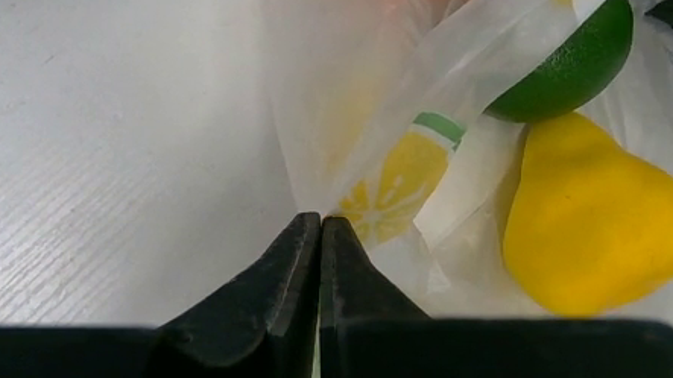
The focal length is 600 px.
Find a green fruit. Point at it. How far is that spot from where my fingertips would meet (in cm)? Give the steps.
Where the fingertips would meet: at (322, 227), depth ≈ 14.9 cm
Green fruit: at (588, 59), depth ≈ 22.3 cm
Ahead = object depth − fingertip depth = 22.3 − 14.9 = 7.4 cm
Right of the fingertips ≈ 9.7 cm
Down from the fingertips ≈ -5.4 cm
Straight-line distance = √(ahead² + right² + down²) = √(7.4² + 9.7² + (-5.4)²) = 13.3 cm
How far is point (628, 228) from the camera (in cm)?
22.4
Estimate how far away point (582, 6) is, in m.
0.16
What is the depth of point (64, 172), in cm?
21.6
